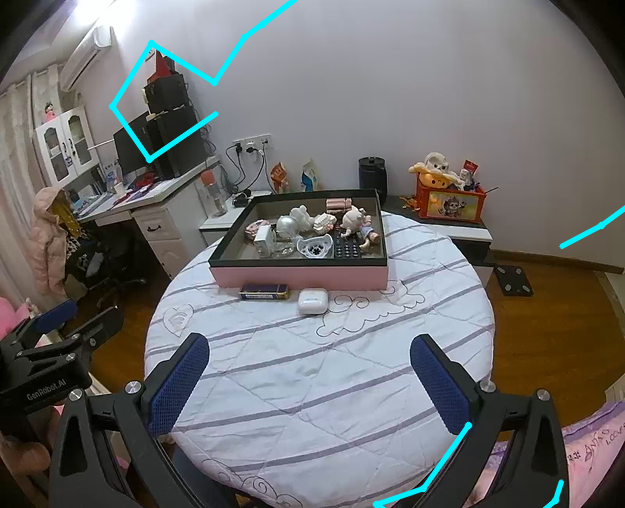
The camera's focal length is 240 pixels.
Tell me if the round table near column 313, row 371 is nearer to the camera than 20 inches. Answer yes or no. yes
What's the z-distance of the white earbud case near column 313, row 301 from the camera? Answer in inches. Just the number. 13.1
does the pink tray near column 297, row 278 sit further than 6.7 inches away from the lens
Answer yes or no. yes
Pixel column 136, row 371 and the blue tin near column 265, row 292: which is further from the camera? pixel column 136, row 371
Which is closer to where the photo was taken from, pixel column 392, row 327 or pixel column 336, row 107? pixel column 392, row 327
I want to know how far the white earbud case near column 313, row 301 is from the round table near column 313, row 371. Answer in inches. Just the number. 3.9
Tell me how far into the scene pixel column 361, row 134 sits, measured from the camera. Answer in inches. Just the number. 41.8
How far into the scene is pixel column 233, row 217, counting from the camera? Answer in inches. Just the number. 47.9
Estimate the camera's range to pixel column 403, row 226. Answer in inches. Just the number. 18.0
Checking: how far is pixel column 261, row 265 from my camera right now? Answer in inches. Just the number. 14.0
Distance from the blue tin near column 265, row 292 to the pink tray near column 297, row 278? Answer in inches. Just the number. 2.2
